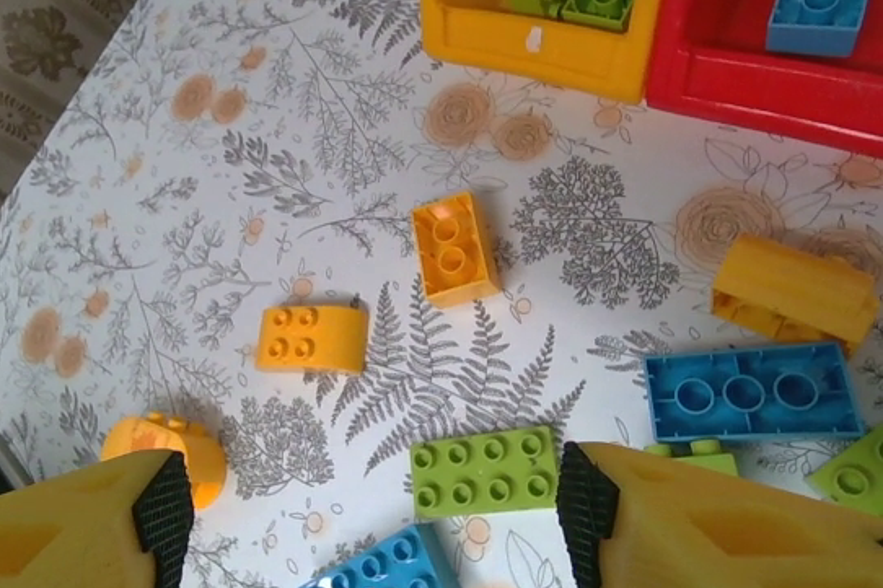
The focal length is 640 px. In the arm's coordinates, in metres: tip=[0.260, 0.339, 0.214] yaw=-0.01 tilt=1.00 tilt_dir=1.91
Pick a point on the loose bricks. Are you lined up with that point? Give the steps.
Loose bricks: at (455, 246)
Where the gripper would land if lowered vertically: (604, 522)
Gap right in the picture ~ -0.042 m
Gap up in the picture ~ 0.121 m
Picture right, in the arm's axes = (cos(yaw), sin(yaw)) = (cos(-0.01), sin(-0.01)) = (1.000, -0.010)
Picture up, in the arm's axes = (-sin(yaw), cos(yaw)) = (0.010, 1.000)
Move = gap right * picture right + gap up * picture up = -0.042 * (1.000, -0.010) + 0.121 * (0.010, 1.000) = (-0.041, 0.121) m
New position = tip + move = (0.260, 0.339) + (-0.041, 0.121) = (0.219, 0.460) m
Length of the move = sqrt((-0.041)**2 + 0.121**2) = 0.128 m
Lined up (within 0.02 m)? 0.128 >= 0.02, so no
